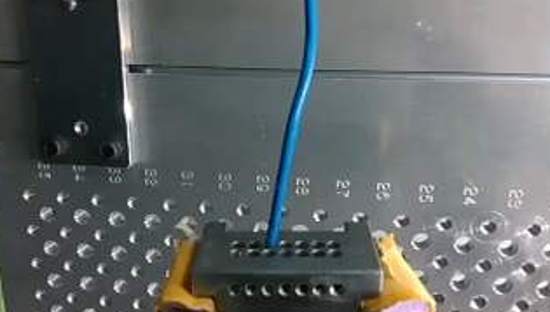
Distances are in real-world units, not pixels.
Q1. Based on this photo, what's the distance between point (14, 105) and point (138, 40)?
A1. ~78 millimetres

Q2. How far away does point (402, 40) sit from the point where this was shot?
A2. ~239 millimetres

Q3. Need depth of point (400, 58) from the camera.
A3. ~240 millimetres

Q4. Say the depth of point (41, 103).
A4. ~272 millimetres

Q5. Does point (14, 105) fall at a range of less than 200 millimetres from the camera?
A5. no

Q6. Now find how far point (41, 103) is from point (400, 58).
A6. ~180 millimetres

